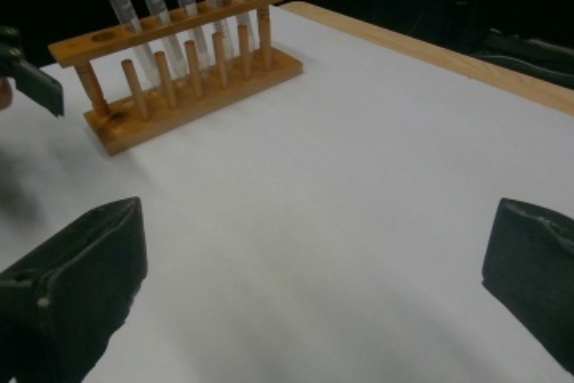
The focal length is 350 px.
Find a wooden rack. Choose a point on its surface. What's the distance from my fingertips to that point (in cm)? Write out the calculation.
Where the fingertips would meet: at (305, 217), depth ≈ 11.2 cm
Wooden rack: at (129, 120), depth ≈ 33.9 cm
Forward = object depth − fingertip depth = 33.9 − 11.2 = 22.7 cm
Right of the fingertips ≈ -15.4 cm
Down from the fingertips ≈ -7.9 cm
Straight-line distance = √(forward² + right² + down²) = √(22.7² + (-15.4)² + (-7.9)²) = 28.5 cm
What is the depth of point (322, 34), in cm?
50.2
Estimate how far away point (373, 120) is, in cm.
34.9
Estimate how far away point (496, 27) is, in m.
1.86
